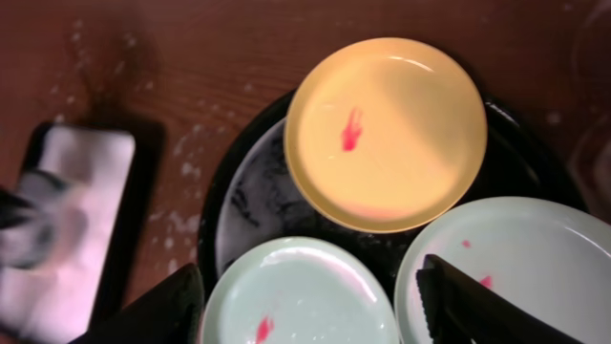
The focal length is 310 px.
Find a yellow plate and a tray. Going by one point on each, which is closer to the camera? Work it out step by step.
Yellow plate: at (385, 135), depth ≈ 30.7 cm
Tray: at (258, 210), depth ≈ 34.5 cm
Compare the depths: 30.7 < 34.5
Answer: yellow plate
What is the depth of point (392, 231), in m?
0.283
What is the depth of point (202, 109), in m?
0.397
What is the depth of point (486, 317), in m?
0.061
